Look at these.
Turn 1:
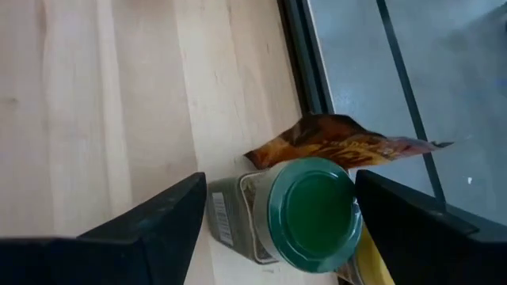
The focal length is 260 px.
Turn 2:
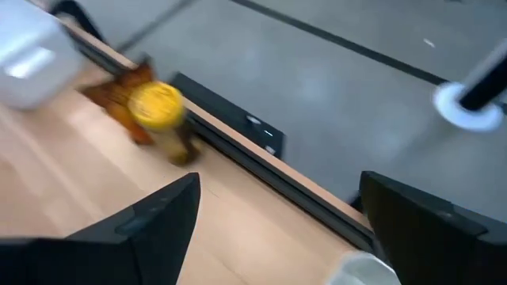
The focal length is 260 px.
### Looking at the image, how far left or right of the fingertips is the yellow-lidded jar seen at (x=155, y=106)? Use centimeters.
left 11

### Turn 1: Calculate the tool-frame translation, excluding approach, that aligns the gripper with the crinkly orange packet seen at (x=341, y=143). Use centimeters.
right 3 / up 1

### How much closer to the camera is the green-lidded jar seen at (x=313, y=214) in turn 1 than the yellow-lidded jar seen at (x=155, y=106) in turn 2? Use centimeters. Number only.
16

